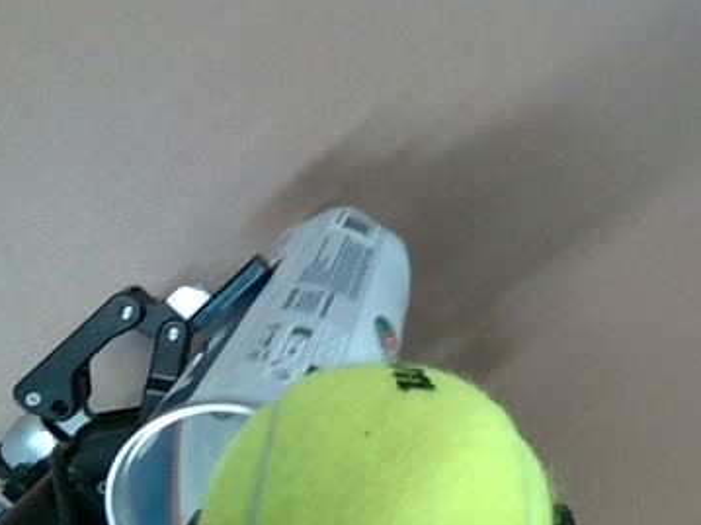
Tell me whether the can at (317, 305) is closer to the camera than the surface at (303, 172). Yes.
